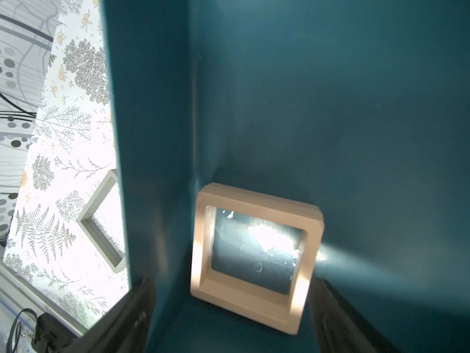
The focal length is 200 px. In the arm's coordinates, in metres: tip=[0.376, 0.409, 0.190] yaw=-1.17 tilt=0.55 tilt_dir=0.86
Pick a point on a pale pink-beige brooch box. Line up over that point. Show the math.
Pale pink-beige brooch box: at (255, 260)
Where the gripper would land: (247, 260)
Offset right in the image ≈ 0.005 m
Offset up in the image ≈ 0.000 m
Image right, in the arm's axes = (cos(yaw), sin(yaw)) = (cos(-1.17), sin(-1.17)) = (0.390, -0.921)
Image up, in the arm's axes = (-sin(yaw), cos(yaw)) = (0.921, 0.390)
Move = offset right * image right + offset up * image up = 0.005 * (0.390, -0.921) + 0.000 * (0.921, 0.390) = (0.002, -0.005) m
Target = tip + move = (0.376, 0.409) + (0.002, -0.005) = (0.378, 0.404) m
Distance to move = sqrt(0.002^2 + (-0.005)^2) = 0.005 m
Lined up before the move (within 0.02 m)? 0.005 < 0.02, so yes
